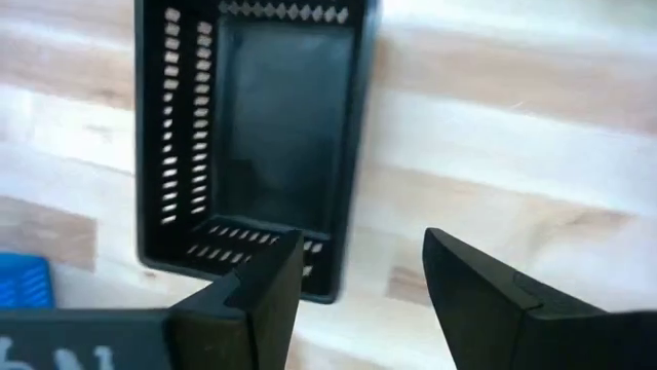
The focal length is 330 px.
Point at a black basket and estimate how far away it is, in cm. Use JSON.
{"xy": [254, 67], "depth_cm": 21.4}
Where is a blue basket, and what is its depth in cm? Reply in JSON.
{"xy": [26, 286], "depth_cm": 25.7}
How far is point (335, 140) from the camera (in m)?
0.21
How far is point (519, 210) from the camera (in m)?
0.21
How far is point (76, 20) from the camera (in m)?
0.23
